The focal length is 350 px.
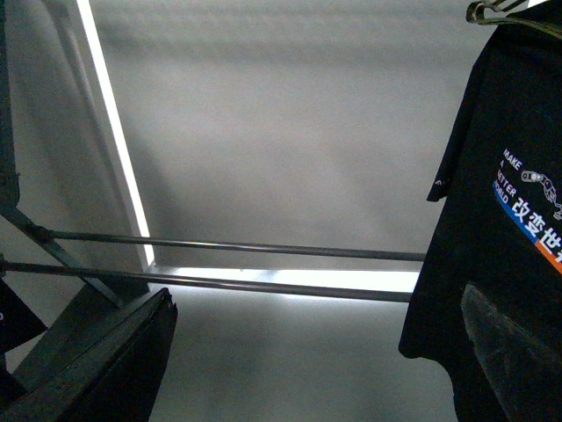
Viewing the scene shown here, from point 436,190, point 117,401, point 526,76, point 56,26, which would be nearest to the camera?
point 117,401

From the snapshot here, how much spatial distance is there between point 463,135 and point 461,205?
0.123 meters

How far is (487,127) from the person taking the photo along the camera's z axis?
21.84 inches

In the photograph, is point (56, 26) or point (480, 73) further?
point (56, 26)

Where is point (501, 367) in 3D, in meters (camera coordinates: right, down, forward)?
(0.051, 0.036, 0.081)

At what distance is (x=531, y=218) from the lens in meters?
0.501

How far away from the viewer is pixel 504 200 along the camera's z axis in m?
0.548

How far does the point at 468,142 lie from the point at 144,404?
25.19 inches

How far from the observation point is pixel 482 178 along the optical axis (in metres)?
0.585

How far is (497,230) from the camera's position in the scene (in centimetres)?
57.2

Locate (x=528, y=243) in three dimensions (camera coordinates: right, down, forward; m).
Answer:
(0.364, 0.041, 0.511)

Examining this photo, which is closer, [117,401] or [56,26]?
[117,401]

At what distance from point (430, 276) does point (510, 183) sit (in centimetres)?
25.3

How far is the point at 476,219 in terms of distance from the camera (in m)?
0.611

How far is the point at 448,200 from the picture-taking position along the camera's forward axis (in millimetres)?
653

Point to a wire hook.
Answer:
(505, 11)

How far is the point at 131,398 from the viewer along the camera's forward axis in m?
0.076
